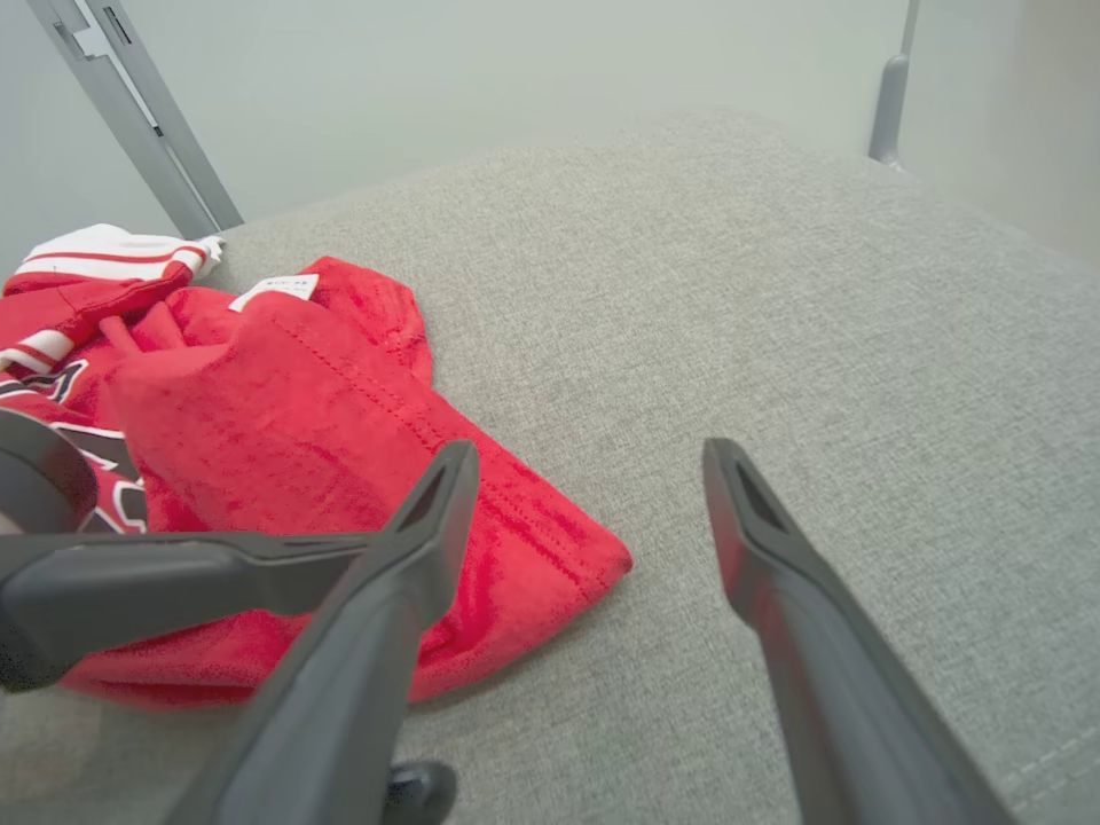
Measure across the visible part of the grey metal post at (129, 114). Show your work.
Real span ≈ 7.6 cm
Opposite edges: (109, 128), (167, 90)
Span in pixels = √((167 - 109)² + (128 - 90)²) = 69 px
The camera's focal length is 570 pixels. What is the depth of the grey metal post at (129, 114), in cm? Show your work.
Distance = focal length × real span / span in pixels = 570 × 7.6 / 69 = 62.8 cm
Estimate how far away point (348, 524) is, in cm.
15.0
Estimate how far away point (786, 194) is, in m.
0.306
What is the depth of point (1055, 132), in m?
1.037
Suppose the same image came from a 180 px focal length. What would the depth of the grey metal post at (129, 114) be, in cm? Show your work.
Distance = focal length × real span / span in pixels = 180 × 7.6 / 69 = 19.8 cm
